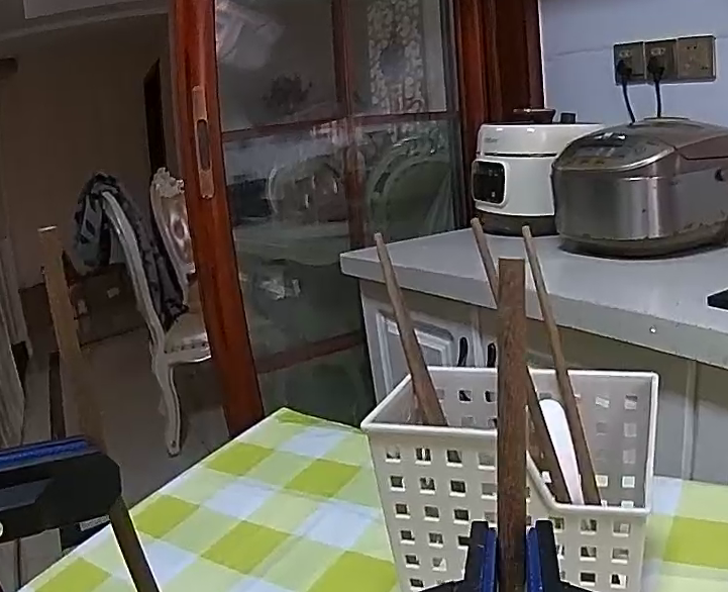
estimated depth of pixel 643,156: 84.1 cm
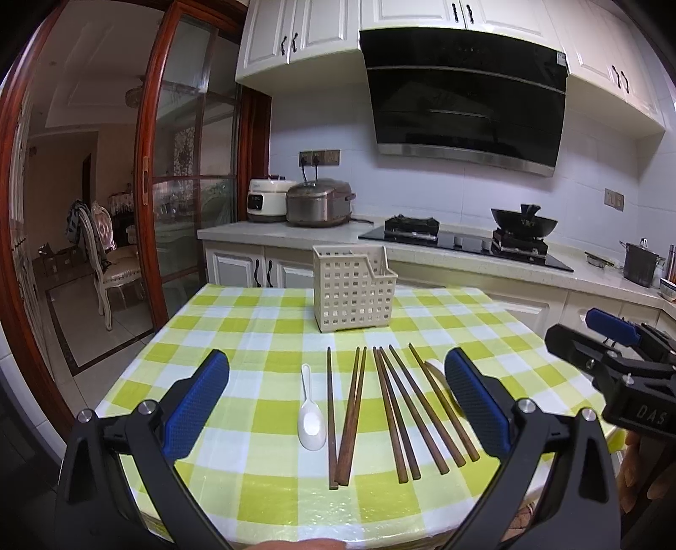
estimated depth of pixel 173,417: 6.5 cm
